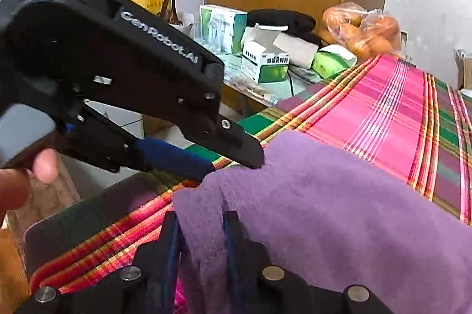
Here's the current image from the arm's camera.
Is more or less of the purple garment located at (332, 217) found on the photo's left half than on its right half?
less
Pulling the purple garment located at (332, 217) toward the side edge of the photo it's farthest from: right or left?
left
